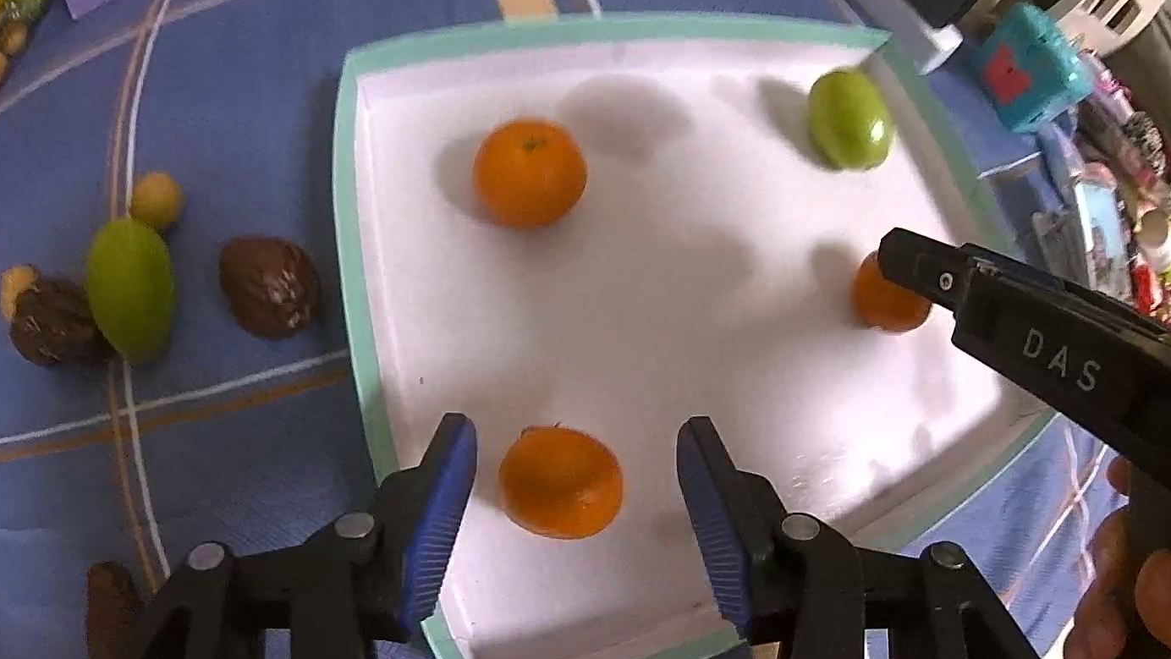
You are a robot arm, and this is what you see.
What's the orange @ (560, 478)'s width? [centimetres] Use a full sentence.
=> For the orange @ (560, 478), the width is 3.3 centimetres.
how far is the orange @ (560, 478) from the tray @ (691, 287) in real life
[centimetres] Use a full sentence.
=> A straight line from the tray @ (691, 287) to the orange @ (560, 478) would be 9.0 centimetres long.
Who's closer to the camera, the orange @ (560, 478) or the green fruit @ (851, 127)? Use a full sentence.
=> For the orange @ (560, 478) versus the green fruit @ (851, 127), closer to the camera is the orange.
